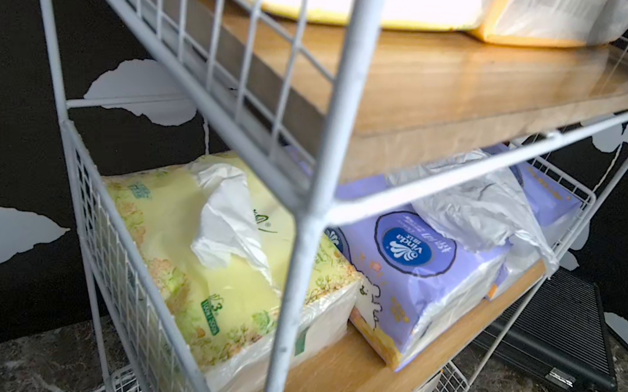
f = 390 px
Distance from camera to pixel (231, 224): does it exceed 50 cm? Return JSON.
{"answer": false}

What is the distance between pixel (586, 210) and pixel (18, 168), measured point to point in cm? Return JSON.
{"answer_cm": 48.7}

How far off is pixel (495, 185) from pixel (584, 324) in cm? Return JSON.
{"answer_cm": 46.9}

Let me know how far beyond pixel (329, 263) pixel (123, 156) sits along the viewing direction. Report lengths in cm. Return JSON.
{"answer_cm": 21.5}

